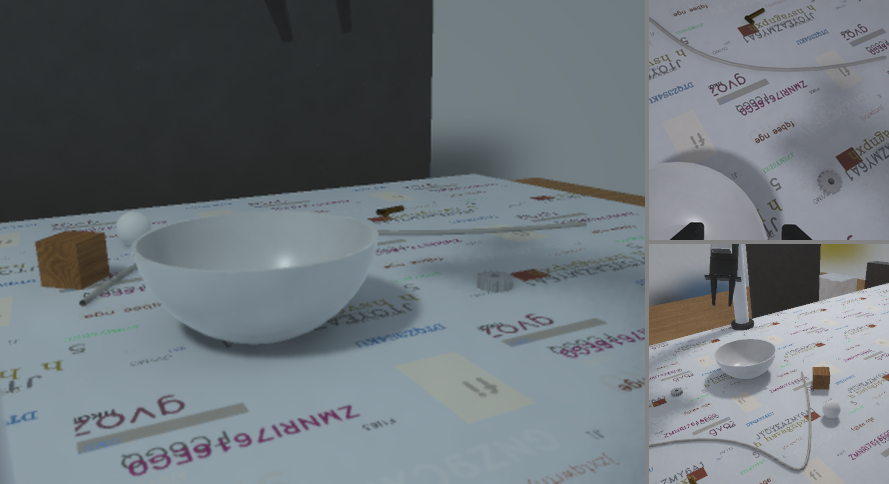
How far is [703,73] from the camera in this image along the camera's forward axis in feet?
1.249

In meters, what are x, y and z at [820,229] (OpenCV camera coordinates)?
(0.058, 0.126, 0.311)

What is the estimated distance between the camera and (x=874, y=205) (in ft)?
1.113

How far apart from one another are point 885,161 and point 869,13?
0.977ft

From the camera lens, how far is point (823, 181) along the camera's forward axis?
330mm

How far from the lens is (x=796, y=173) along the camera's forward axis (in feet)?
1.108

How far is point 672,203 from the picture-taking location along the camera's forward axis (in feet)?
0.903

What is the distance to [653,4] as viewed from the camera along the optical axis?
426mm

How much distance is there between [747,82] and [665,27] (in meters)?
0.164

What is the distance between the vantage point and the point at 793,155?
1.143 feet

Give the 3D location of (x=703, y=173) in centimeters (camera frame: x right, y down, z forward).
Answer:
(-6.5, 5.4, 25.7)

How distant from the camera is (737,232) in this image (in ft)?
0.877

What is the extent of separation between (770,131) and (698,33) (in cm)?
20.1

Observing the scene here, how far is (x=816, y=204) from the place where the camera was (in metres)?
0.324

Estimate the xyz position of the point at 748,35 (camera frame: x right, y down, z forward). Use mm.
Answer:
(-34, -139, 434)

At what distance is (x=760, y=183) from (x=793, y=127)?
0.305 feet
